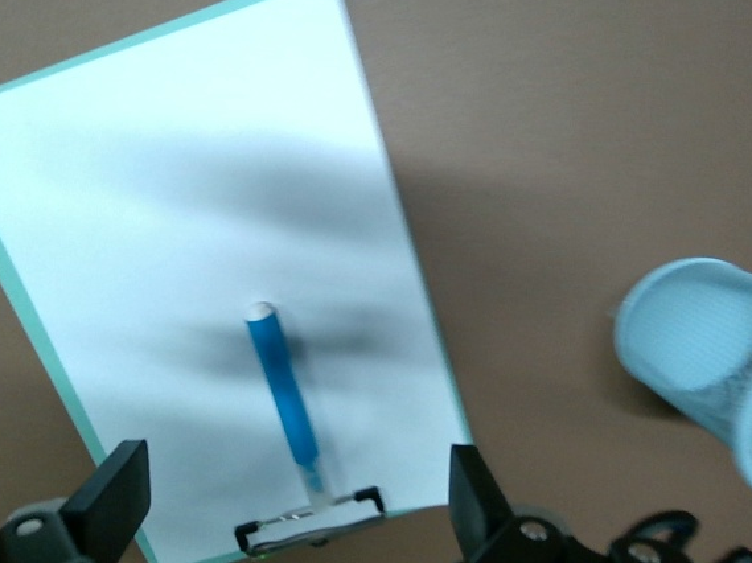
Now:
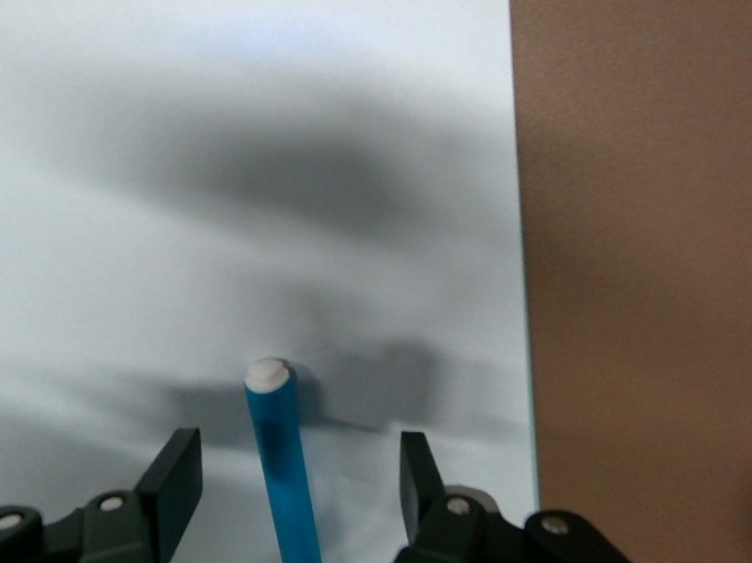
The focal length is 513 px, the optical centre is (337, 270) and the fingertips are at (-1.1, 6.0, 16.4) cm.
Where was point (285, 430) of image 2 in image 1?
[276, 347]
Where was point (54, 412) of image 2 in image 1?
[130, 357]
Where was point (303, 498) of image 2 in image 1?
[295, 394]
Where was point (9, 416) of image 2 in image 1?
[101, 365]
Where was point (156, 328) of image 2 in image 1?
[185, 291]
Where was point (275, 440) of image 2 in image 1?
[269, 352]
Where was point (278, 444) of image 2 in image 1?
[271, 354]
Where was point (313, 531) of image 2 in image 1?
[305, 417]
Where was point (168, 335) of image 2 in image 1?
[193, 295]
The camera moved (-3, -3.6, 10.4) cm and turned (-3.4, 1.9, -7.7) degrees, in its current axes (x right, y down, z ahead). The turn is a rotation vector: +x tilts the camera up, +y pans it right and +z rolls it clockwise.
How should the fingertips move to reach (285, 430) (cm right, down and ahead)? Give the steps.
Match in image 1: (276, 347)
Lens distortion: small
Corrected for the turn = (276, 347) rotated by (3.4, -1.9, 7.7) degrees = (251, 307)
Disparity in y = 307 - 430 = -123 px
Pixels from centre = 307 - 270 = 37 px
Depth = (focal length · move down - pixels from centre · move ahead) / disparity = (513 · (-3.6) - 37 · 10.4) / (-123) = (-1846.8 - 384.8) / (-123) = -2231.6 / (-123) = 18.1 cm
Right of the camera = (x - centre x) · depth / focal length = (285 - 337) · 18.1 / 513 = -1.8 cm
Down from the camera = (y - centre y) · depth / focal length = (430 - 270) · 18.1 / 513 = 5.6 cm
Offset = (right, down, depth) - fingertips = (-1.8, 5.6, 18.1) - (-1.1, 6.0, 16.4) = (-0.7, -0.4, 1.7) cm
Would the fingertips close on that exact spot? no
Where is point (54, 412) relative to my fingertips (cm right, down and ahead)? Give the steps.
Match in image 1: (130, 357)
Lens distortion: small
Corrected for the turn = (130, 357) rotated by (3.4, -1.9, 7.7) degrees = (104, 297)
Disparity in y = 297 - 412 = -115 px
Pixels from centre = 297 - 270 = 27 px
Depth = (focal length · move down - pixels from centre · move ahead) / disparity = (513 · (-3.6) - 27 · 10.4) / (-115) = (-1846.8 - 280.8) / (-115) = -2127.6 / (-115) = 18.5 cm
Right of the camera = (x - centre x) · depth / focal length = (54 - 337) · 18.5 / 513 = -10.2 cm
Down from the camera = (y - centre y) · depth / focal length = (412 - 270) · 18.5 / 513 = 5.1 cm
Offset = (right, down, depth) - fingertips = (-10.2, 5.1, 18.5) - (-1.1, 6.0, 16.4) = (-9.1, -0.9, 2.1) cm
Would the fingertips close on that exact spot? no
